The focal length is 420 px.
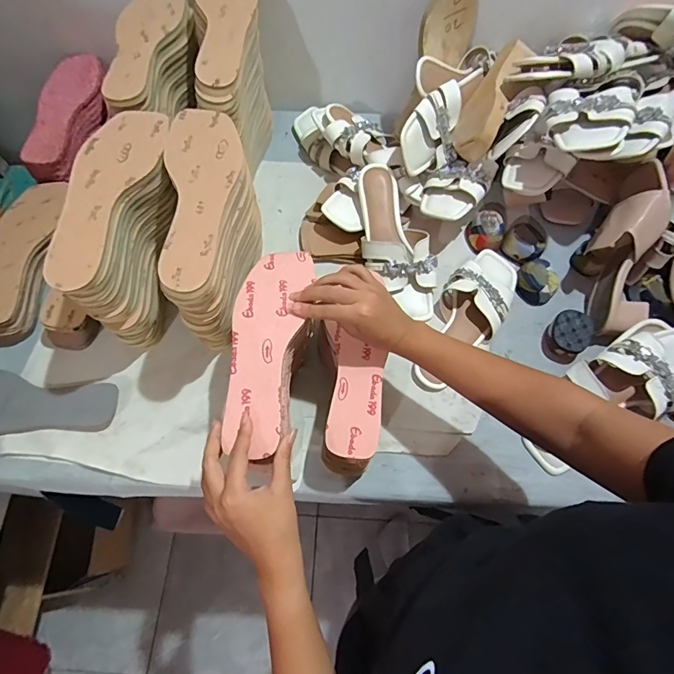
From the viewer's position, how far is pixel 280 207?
2.318ft

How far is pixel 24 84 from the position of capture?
746mm

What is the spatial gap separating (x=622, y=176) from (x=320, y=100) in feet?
1.676

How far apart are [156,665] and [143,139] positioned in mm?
1222

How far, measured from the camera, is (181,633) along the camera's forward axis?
1104mm

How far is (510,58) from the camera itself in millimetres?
600

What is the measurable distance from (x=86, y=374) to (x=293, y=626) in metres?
0.430

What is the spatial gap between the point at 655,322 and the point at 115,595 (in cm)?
132.3

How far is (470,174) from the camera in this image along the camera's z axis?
0.609 meters

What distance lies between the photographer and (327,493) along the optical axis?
520 mm

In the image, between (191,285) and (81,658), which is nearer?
(191,285)

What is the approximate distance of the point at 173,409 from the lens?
0.556 meters

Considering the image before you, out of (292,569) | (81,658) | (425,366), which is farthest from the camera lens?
(81,658)

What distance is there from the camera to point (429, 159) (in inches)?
24.71

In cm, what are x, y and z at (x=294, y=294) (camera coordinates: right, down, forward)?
(-4.6, -4.6, 45.7)

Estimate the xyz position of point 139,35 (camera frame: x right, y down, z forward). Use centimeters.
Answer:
(-25.9, -39.5, 54.7)

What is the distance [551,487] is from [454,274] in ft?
1.010

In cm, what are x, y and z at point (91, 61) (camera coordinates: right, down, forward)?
(-41.3, -46.3, 70.1)

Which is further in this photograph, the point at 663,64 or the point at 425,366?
the point at 663,64

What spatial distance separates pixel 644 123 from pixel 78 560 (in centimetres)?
140.0

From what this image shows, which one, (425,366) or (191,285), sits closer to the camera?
(191,285)

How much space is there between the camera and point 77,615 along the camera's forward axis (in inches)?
42.33

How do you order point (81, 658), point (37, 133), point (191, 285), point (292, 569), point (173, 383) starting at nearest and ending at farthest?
1. point (292, 569)
2. point (191, 285)
3. point (173, 383)
4. point (37, 133)
5. point (81, 658)
